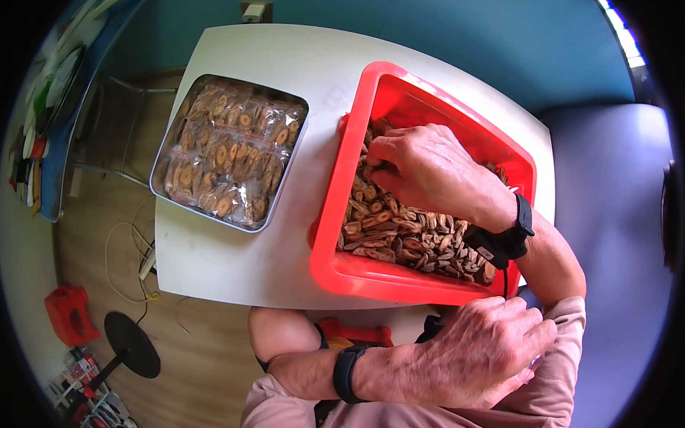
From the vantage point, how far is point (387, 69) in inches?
7.45

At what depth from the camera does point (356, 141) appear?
18.7 cm

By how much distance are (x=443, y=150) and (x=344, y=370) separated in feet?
0.741

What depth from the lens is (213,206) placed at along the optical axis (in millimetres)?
268

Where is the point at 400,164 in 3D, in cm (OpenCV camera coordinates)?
(5.2, -4.4, 19.0)

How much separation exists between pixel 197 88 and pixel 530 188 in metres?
0.530

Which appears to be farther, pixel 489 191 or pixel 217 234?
pixel 217 234

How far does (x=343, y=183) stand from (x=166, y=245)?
0.294 metres

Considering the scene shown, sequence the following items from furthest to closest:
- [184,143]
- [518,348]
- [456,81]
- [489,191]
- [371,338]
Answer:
1. [371,338]
2. [456,81]
3. [184,143]
4. [489,191]
5. [518,348]

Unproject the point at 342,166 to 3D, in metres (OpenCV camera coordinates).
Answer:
(0.000, -0.040, 0.184)

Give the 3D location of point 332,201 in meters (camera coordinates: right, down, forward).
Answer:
(-0.008, -0.010, 0.182)

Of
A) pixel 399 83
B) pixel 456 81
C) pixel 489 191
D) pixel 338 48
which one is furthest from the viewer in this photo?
pixel 456 81

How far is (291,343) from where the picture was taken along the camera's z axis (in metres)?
0.284

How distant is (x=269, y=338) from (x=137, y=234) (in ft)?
2.409

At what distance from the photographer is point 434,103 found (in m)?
0.215

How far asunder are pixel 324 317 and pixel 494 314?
0.728 m

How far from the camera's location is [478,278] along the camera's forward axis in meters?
0.282

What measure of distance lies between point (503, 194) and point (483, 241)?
0.232 ft

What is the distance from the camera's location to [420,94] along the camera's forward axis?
0.210 meters

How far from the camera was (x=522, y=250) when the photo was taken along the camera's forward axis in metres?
0.167

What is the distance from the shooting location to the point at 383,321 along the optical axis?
0.864m

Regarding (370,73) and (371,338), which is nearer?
(370,73)
